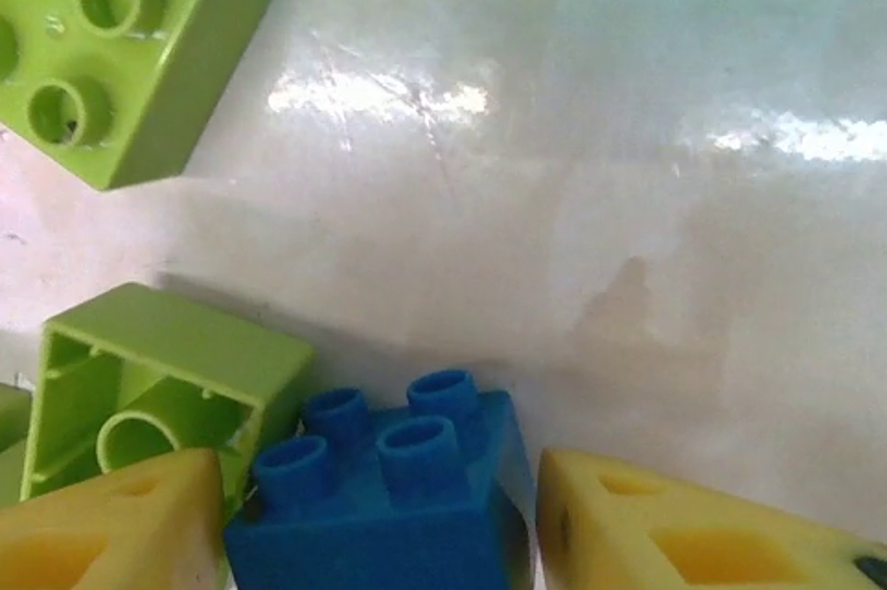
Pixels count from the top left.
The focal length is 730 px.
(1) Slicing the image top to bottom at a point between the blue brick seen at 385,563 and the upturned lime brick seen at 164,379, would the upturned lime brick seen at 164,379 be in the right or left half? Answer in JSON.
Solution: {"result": "left"}
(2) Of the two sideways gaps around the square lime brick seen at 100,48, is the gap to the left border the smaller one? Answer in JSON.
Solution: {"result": "yes"}
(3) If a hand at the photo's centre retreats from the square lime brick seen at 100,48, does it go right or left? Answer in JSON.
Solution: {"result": "right"}
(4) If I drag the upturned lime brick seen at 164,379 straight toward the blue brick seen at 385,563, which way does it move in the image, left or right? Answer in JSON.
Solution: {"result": "right"}
